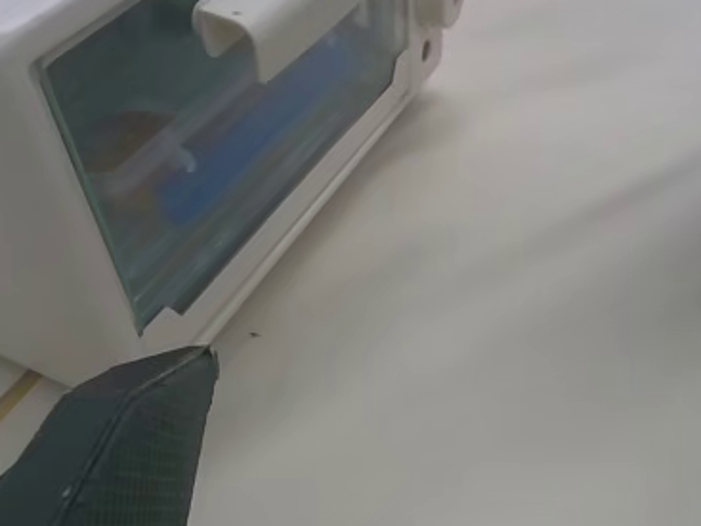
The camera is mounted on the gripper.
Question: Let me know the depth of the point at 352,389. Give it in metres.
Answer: 0.345 metres.

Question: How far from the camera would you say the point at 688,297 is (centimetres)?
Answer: 37.1 centimetres.

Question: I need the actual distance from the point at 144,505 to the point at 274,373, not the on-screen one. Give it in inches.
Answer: 10.9 inches.

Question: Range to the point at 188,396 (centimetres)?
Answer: 9.2 centimetres.

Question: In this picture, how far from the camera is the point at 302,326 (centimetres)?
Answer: 37.0 centimetres.

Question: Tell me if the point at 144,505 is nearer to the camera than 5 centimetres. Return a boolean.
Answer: False

